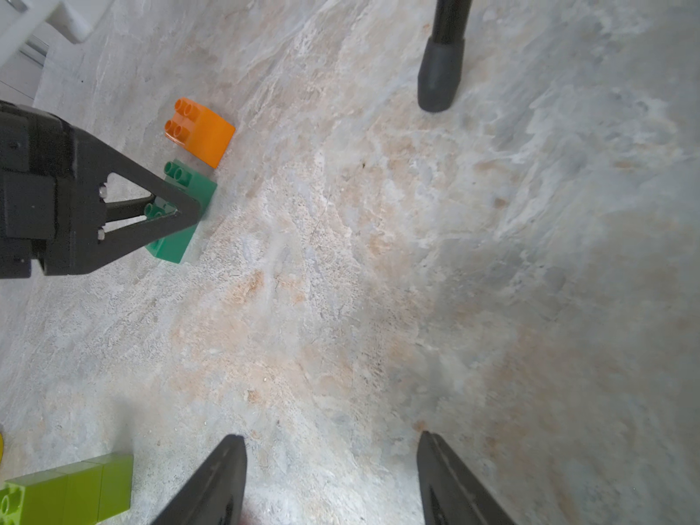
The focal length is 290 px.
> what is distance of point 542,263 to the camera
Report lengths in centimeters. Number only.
11.9
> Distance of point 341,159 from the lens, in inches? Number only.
6.8
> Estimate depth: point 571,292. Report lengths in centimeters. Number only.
11.3
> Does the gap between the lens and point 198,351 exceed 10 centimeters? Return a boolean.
true
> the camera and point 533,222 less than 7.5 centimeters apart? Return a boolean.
false
